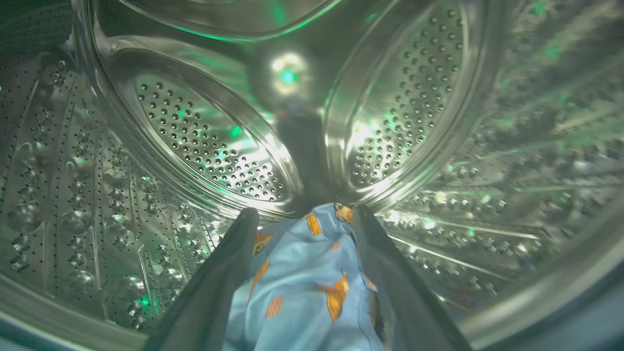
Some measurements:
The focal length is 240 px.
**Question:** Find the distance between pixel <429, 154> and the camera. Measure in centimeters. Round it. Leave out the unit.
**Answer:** 34

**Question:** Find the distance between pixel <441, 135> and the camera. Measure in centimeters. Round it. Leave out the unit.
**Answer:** 33

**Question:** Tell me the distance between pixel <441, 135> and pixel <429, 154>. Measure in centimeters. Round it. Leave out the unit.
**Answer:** 3

